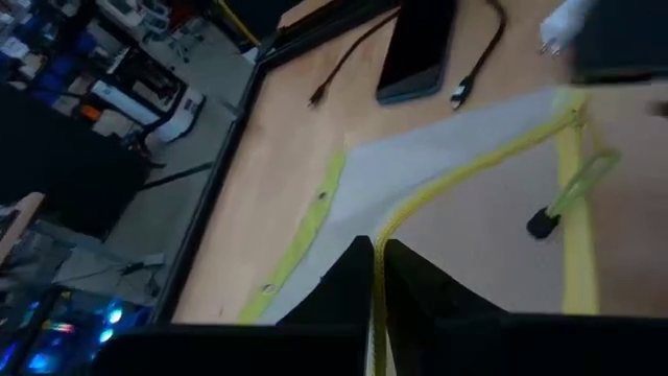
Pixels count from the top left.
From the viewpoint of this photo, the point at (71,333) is 1.908 m away.
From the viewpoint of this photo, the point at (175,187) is 2.823 m away.
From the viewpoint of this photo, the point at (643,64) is 0.086 m away.
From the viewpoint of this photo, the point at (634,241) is 0.191 m away.
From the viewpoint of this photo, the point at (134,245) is 2.734 m away.
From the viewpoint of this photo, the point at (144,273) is 2.392 m away.
